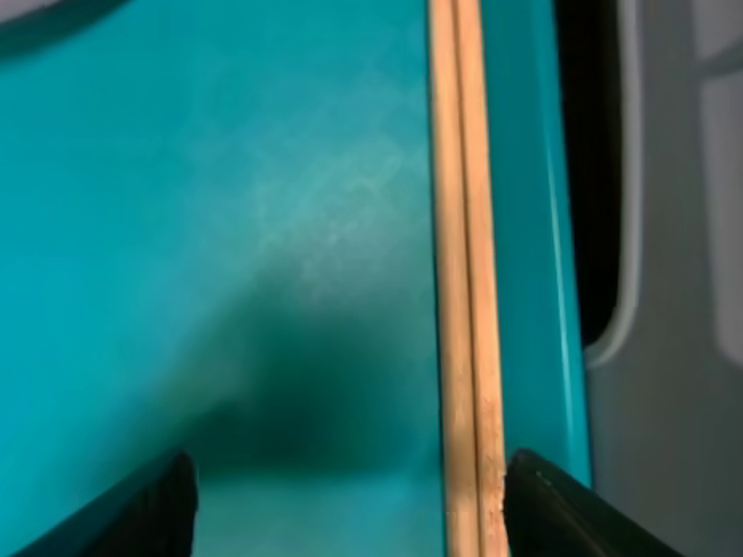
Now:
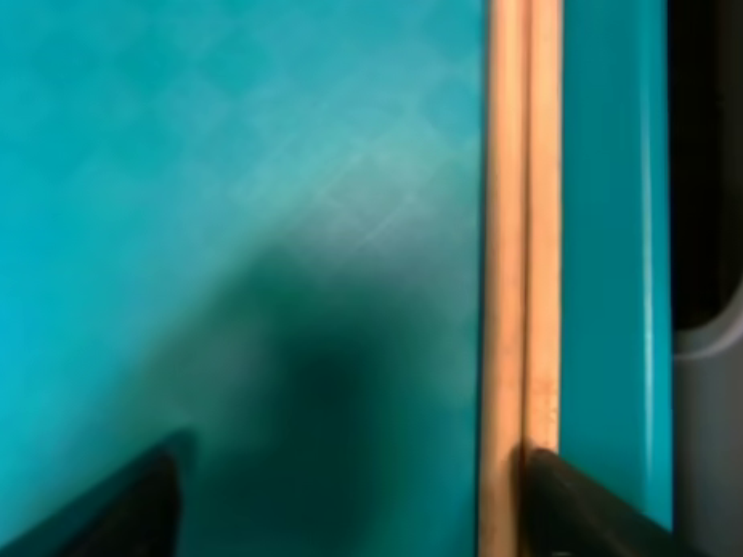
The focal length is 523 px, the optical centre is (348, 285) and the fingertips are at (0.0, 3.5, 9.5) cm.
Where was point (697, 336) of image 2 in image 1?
[590, 350]
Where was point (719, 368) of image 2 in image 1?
[605, 375]
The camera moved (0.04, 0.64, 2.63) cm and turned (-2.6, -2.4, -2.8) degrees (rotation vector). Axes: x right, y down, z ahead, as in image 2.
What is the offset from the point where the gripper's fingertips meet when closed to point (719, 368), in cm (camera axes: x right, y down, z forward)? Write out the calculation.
In image 1: (605, 375)
Lens distortion: small
With the camera's turn undone = (605, 375) rotated by (2.6, 2.4, 2.8) degrees = (627, 366)
Disparity in x = 627 − 719 = -92 px
Pixels from centre = 627 − 348 = 279 px
Depth = (focal length × move right − pixels from centre × move ahead) ÷ disparity = (523 × 0.04 − 279 × 2.63) ÷ (-92) = (20.92 − 733.77) ÷ (-92) = -712.85 ÷ (-92) = 7.7 cm
Right of the camera = (x − centre x) × depth ÷ focal length = (719 − 348) × 7.7 ÷ 523 = 5.5 cm
Down from the camera = (y − centre y) × depth ÷ focal length = (368 − 285) × 7.7 ÷ 523 = 1.2 cm
From the fingertips = (right, down, depth) − fingertips = (5.5, 1.2, 7.7) − (0.0, 3.5, 9.5) = (5.5, -2.3, -1.8) cm
Would closing now pinch that exact spot? no
